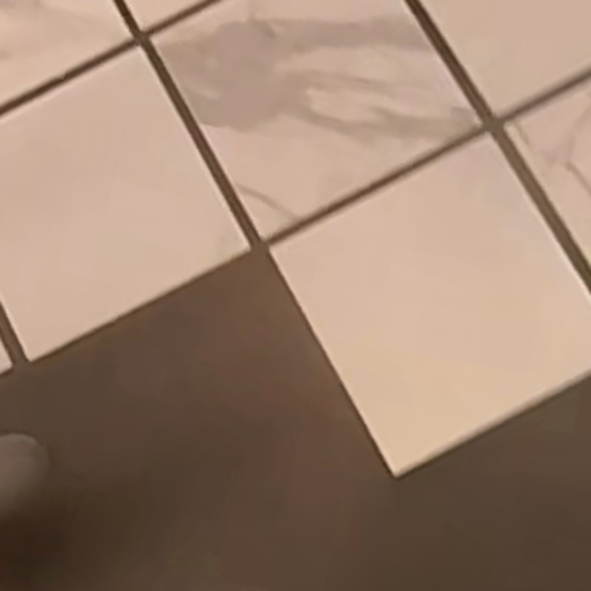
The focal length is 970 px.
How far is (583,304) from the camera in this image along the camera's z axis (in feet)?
3.912

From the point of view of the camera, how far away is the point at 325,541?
1.137 metres

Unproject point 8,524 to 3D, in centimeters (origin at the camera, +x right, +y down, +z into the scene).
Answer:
(-33.8, 27.1, 110.8)

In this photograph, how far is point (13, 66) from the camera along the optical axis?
1219 millimetres

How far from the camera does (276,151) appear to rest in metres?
1.198

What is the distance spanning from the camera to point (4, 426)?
113.8 cm

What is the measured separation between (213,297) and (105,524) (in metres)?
0.301

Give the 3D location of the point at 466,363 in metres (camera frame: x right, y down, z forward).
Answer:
(0.198, 0.080, 1.171)

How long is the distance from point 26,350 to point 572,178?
701mm

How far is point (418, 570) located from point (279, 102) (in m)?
0.595

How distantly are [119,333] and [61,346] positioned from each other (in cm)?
7.6

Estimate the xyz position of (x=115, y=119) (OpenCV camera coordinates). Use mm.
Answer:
(-224, -217, 1177)

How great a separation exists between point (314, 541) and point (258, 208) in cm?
39.9

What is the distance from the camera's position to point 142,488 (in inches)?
45.02

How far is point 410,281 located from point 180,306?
11.02 inches

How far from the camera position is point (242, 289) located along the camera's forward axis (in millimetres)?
1178

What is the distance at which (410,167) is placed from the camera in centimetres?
120.5

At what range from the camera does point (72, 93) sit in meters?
1.195
